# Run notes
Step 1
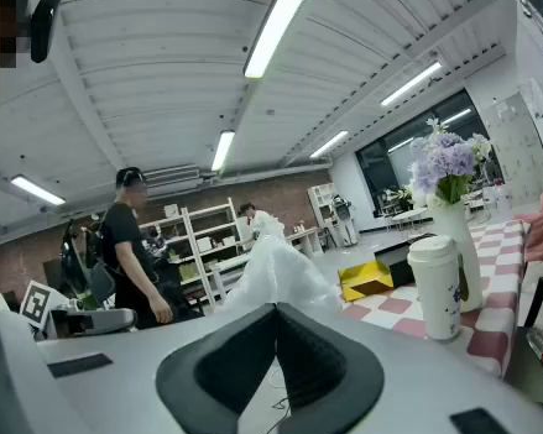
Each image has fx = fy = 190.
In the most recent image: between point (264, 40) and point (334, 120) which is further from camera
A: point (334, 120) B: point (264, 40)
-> A
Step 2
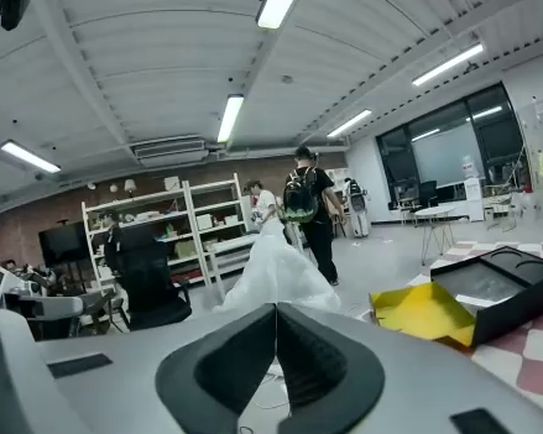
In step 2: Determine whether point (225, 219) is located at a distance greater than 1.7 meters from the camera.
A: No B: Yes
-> B
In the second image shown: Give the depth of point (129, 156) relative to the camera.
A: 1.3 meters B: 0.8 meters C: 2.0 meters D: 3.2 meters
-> D
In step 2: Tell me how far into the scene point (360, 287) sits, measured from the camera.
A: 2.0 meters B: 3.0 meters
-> A
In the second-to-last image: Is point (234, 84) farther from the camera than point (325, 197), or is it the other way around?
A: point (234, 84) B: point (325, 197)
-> B
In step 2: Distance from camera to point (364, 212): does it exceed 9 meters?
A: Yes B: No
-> B
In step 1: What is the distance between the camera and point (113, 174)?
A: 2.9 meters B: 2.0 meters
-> A
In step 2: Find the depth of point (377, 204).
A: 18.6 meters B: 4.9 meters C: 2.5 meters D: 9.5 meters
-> B
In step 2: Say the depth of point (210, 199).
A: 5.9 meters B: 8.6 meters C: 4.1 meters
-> C
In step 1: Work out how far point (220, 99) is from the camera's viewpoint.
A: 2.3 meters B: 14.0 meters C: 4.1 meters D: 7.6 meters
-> A
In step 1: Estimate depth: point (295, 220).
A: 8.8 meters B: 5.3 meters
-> B
